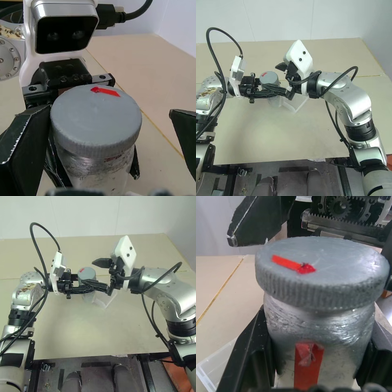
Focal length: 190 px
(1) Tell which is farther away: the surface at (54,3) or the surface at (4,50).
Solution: surface at (4,50)
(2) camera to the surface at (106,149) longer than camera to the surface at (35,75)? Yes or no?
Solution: no
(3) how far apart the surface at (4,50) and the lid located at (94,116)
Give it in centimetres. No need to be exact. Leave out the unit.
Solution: 16
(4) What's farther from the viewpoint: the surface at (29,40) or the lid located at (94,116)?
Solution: surface at (29,40)
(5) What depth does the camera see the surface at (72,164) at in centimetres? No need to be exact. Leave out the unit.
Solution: 9
